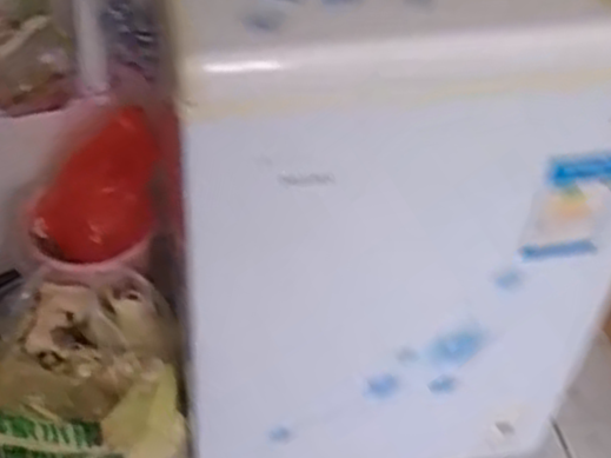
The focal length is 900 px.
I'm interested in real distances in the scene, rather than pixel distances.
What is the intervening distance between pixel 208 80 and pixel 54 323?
771 millimetres

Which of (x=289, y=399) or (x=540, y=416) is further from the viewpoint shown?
(x=540, y=416)

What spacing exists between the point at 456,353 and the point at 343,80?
50.0cm

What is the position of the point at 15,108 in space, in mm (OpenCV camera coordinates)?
(-492, -204, 1485)

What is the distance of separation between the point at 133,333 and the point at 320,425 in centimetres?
38.8

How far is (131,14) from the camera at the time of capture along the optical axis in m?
1.416

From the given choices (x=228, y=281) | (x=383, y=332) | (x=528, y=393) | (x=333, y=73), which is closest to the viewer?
(x=333, y=73)

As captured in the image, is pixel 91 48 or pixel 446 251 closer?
pixel 446 251

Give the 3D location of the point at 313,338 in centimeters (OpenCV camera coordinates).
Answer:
(1.0, 14.2, 117.5)

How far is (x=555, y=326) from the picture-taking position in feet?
3.983

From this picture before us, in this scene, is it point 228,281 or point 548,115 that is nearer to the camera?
point 548,115

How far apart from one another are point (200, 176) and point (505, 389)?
623 mm

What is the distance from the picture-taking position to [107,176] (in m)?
1.430

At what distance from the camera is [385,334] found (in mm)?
1192

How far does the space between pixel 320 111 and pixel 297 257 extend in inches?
8.95

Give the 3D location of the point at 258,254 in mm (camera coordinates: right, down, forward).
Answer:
(-56, 30, 1047)

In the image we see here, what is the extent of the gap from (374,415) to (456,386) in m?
0.123

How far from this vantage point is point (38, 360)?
4.673 feet

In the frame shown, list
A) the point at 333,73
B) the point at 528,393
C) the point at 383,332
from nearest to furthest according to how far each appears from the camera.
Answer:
the point at 333,73, the point at 383,332, the point at 528,393

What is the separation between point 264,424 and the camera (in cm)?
128.8

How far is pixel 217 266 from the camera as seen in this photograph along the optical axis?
3.430ft

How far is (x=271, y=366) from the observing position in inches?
47.47

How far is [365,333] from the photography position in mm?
1184
